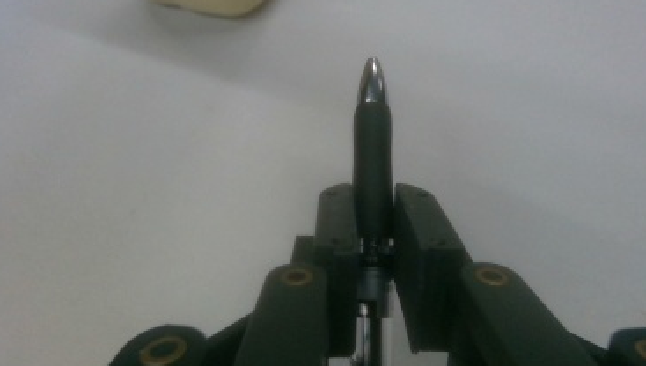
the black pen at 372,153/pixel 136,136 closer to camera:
black pen at 372,153
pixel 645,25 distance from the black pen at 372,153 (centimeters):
18.8
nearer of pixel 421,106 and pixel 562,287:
pixel 562,287
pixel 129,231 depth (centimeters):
17.2
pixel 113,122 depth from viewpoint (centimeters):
19.6
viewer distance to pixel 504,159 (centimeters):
16.5
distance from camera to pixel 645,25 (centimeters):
18.3
